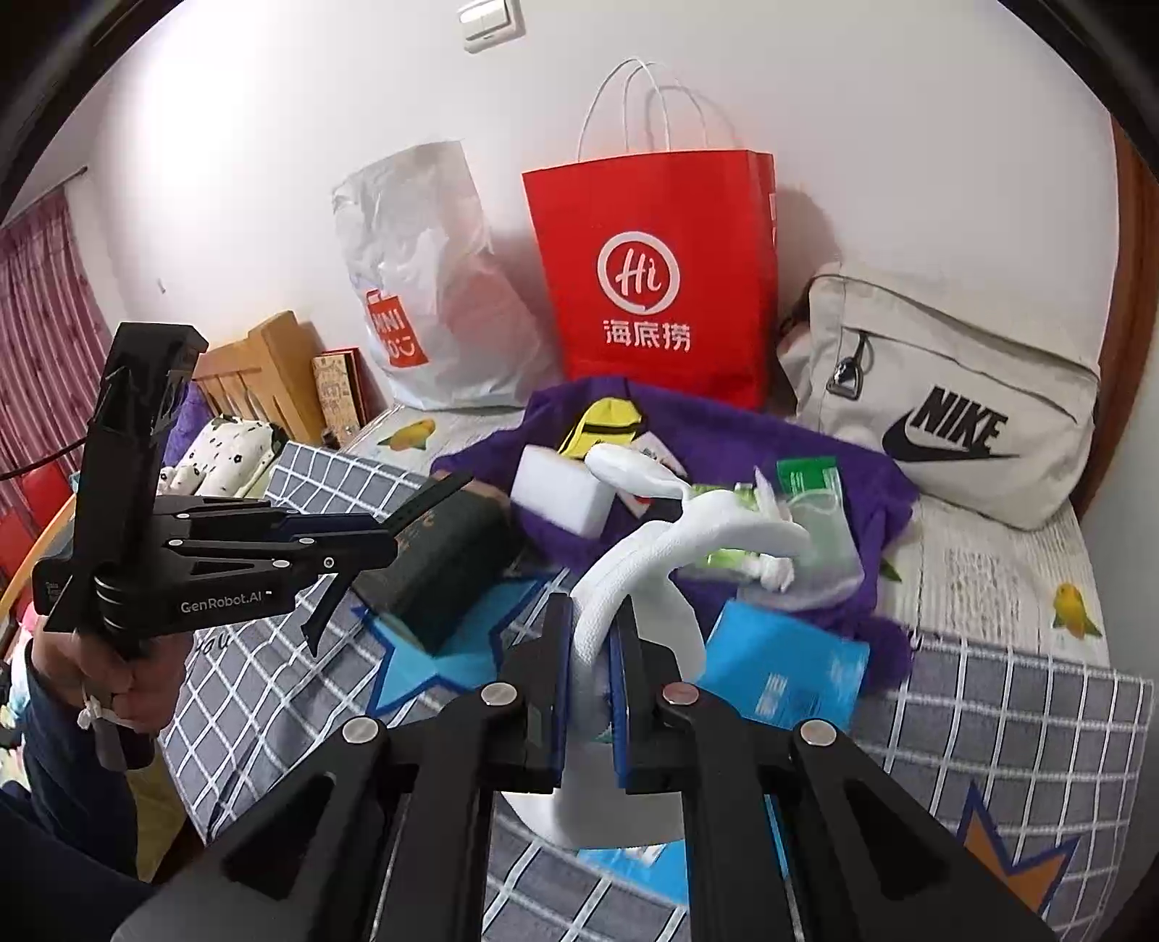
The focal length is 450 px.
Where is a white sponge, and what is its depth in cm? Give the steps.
Pixel: (553, 485)
Edges: (550, 523), (575, 459)
Size in pixels = √((575 − 550)² + (523 − 459)²) = 69 px
Physical size ≈ 5.1 cm
Depth = focal length × physical size / size in pixels = 450 × 5.1 / 69 = 33.3 cm
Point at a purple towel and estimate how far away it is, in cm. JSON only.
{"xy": [714, 440], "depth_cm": 41.6}
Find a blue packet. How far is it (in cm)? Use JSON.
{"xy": [779, 669], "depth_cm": 19.2}
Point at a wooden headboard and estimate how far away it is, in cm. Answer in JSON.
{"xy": [263, 374], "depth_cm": 86.7}
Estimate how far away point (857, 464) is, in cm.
33.7
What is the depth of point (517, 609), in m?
0.314
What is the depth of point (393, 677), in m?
0.280
